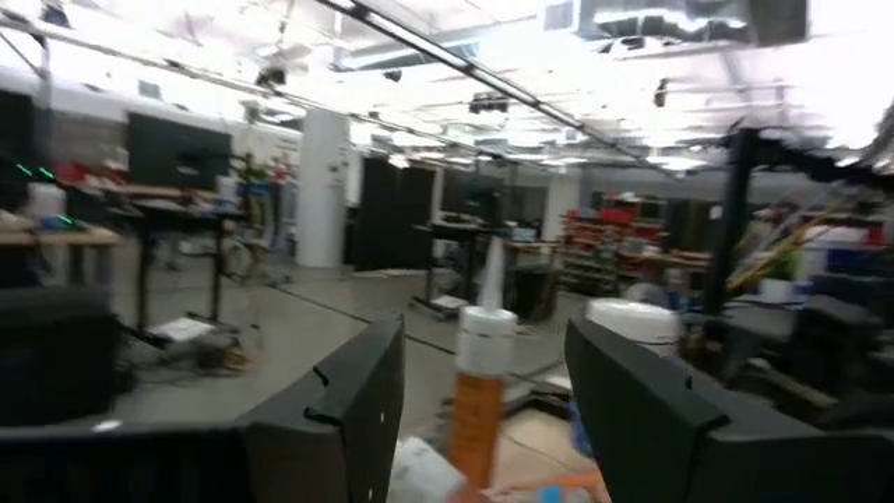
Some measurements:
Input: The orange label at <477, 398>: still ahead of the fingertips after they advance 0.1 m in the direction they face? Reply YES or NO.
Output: YES
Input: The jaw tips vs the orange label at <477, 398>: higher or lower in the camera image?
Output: higher
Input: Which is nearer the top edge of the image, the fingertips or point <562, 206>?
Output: point <562, 206>
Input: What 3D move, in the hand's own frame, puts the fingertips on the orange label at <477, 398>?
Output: right: 0.013 m; down: 0.211 m; forward: 0.251 m
